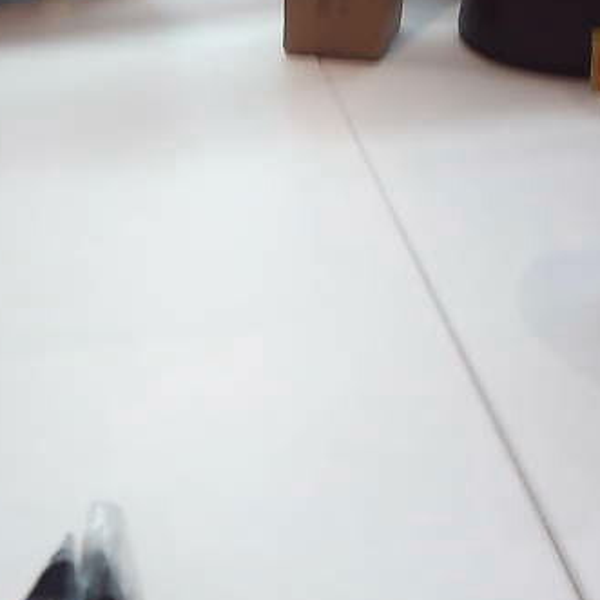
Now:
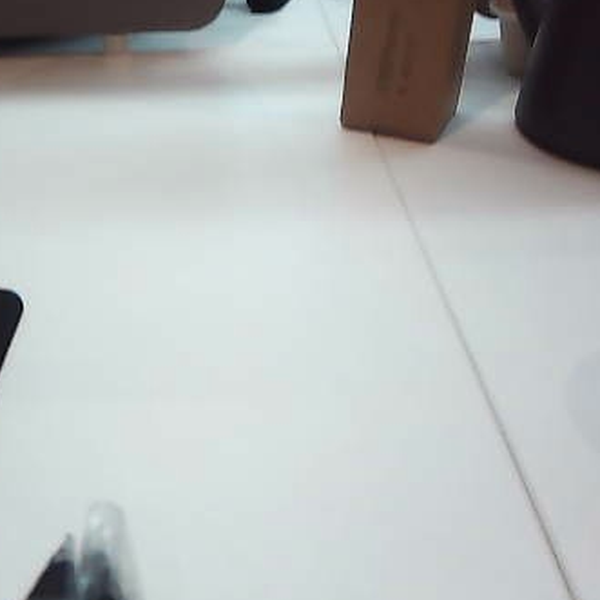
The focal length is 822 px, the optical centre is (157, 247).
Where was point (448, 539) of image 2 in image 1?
[405, 452]
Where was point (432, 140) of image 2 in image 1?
[377, 59]
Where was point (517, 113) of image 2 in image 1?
[460, 24]
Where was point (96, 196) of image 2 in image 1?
[40, 147]
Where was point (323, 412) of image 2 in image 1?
[277, 340]
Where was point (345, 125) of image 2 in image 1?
[288, 52]
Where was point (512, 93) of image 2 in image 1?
[454, 4]
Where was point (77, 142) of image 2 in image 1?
[17, 93]
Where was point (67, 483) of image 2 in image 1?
[23, 436]
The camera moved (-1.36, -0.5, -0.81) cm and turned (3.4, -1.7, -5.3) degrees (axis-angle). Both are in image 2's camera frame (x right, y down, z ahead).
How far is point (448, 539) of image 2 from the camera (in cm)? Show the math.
In image 1: (405, 452)
Lens distortion: small
Corrected for the turn = (405, 452) rotated by (-3.4, 1.7, 5.3) degrees = (414, 531)
Parallax in x = 414 - 448 = -34 px
Pixels from centre = 414 - 157 = 257 px
Depth = (focal length × move right - pixels from centre × move ahead) / parallax = (822 × (-1.36) - 257 × (-0.81)) / (-34) = (-1117.92 - (-208.17)) / (-34) = -909.75 / (-34) = 26.8 cm
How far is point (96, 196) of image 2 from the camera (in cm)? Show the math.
In image 1: (40, 147)
Lens distortion: small
Corrected for the turn = (40, 147) rotated by (-3.4, 1.7, 5.3) degrees = (73, 187)
Parallax in x = 73 - 96 = -23 px
Pixels from centre = 73 - 157 = -84 px
Depth = (focal length × move right - pixels from centre × move ahead) / parallax = (822 × (-1.36) - (-84) × (-0.81)) / (-23) = (-1117.92 - 68.04) / (-23) = -1185.96 / (-23) = 51.6 cm
